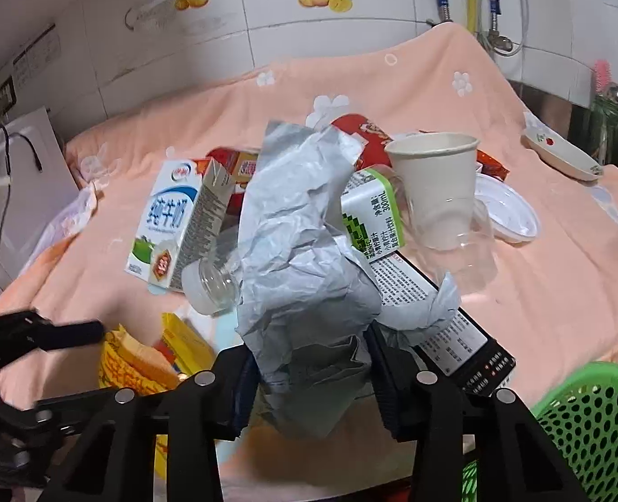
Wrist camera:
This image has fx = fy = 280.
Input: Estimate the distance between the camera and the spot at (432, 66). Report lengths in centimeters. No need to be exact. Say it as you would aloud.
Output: thirty-eight centimetres
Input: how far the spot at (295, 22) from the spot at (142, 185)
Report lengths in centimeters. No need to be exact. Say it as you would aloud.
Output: forty centimetres
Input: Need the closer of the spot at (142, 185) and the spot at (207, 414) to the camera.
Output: the spot at (207, 414)
